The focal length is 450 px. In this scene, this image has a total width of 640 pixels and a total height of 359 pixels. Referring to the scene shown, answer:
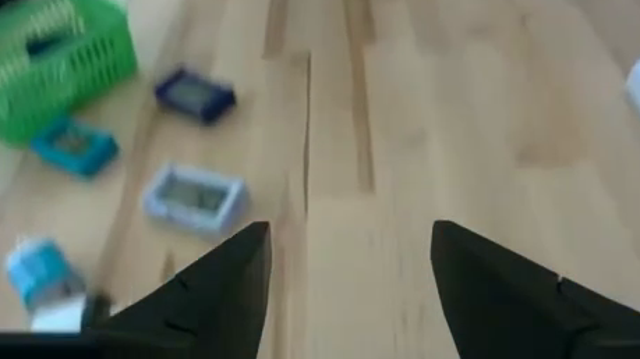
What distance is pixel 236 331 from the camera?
7.6 cm

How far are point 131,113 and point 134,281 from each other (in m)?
0.16

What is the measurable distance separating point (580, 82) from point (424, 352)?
0.22m

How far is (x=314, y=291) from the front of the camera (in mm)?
244

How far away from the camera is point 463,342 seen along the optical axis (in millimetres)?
91

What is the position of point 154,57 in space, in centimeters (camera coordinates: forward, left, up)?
(40.8, 15.3, 11.2)

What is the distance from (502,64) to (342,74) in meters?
0.12

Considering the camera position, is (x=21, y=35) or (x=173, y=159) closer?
(x=173, y=159)

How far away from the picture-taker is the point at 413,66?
1.136ft

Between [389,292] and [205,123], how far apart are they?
0.19 m

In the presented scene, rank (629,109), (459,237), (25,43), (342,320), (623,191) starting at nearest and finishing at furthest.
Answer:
1. (459,237)
2. (342,320)
3. (623,191)
4. (629,109)
5. (25,43)

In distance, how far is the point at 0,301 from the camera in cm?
26.9

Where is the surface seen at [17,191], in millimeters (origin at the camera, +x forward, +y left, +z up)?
(325, 221, -9)

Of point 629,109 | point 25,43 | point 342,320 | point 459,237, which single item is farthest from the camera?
point 25,43

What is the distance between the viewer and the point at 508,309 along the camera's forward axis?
74 millimetres

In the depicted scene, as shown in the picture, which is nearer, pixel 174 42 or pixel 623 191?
pixel 623 191

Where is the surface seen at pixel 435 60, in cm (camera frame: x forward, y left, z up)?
(34.6, -8.9, 9.2)

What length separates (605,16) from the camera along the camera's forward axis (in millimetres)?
349

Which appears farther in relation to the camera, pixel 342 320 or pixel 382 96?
pixel 382 96

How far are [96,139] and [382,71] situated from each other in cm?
22.0

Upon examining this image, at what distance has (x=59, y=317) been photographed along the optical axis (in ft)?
0.73

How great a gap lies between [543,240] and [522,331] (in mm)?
193

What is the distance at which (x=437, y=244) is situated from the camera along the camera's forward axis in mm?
104
